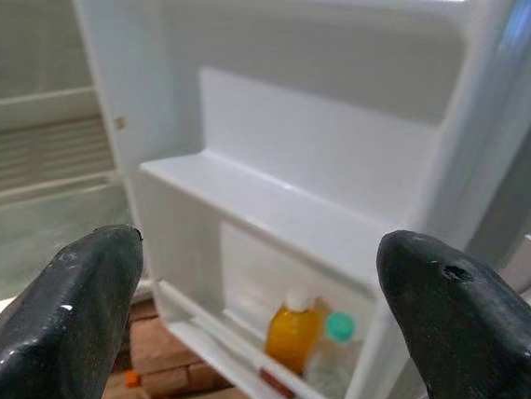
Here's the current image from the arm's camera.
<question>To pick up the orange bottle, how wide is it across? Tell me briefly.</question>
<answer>Around 6.2 cm across.</answer>
